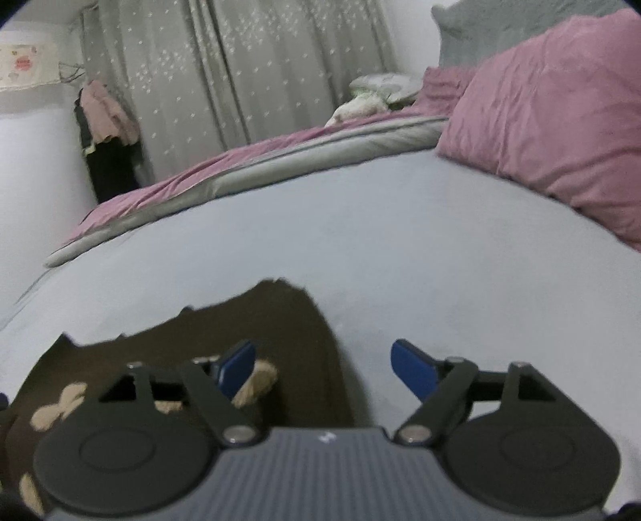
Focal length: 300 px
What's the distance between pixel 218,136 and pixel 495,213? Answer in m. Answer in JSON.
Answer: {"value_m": 2.16}
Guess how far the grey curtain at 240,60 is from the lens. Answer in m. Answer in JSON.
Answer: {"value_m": 1.71}
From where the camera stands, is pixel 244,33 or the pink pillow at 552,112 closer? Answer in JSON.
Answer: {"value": "pink pillow at 552,112"}
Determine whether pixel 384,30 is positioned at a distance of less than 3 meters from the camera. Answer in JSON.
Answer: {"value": true}
